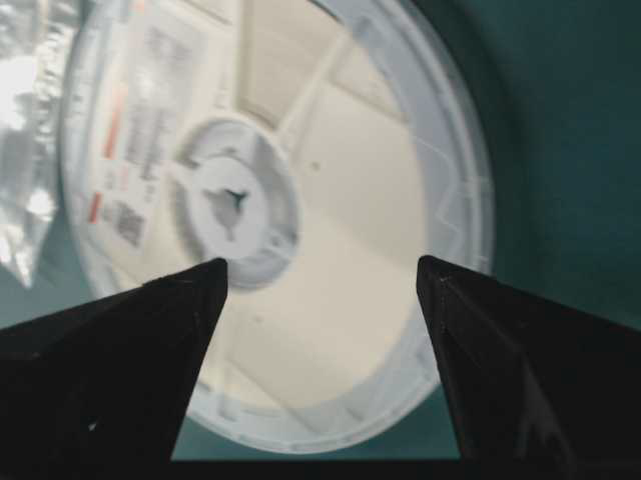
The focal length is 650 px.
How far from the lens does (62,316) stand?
109 mm

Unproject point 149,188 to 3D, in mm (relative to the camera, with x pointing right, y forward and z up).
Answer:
(-60, 236, 22)

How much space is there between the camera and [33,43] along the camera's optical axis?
267 mm

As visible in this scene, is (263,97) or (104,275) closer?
(263,97)

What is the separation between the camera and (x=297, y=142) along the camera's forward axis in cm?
19.4

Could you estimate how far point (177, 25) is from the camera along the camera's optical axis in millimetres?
210

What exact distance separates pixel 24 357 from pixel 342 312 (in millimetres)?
119

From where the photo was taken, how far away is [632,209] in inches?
6.00

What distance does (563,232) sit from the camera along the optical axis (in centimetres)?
16.3

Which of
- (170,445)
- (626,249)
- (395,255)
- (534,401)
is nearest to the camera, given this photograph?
(534,401)

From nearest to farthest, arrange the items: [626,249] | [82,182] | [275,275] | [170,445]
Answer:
1. [170,445]
2. [626,249]
3. [275,275]
4. [82,182]

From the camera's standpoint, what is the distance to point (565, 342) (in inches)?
3.50

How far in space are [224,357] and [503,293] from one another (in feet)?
0.456

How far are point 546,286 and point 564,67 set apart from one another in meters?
0.055

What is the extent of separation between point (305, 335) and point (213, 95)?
0.271 ft

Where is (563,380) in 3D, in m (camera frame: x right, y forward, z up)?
(0.030, 0.078, -0.016)

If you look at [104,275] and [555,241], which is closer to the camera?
[555,241]

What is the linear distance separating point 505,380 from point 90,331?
6.2 centimetres

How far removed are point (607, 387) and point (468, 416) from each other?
4.4cm

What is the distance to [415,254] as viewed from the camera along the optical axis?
179mm

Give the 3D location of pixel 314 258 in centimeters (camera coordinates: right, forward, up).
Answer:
(0.0, 20.0, -0.3)

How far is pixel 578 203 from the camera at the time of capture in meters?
0.159
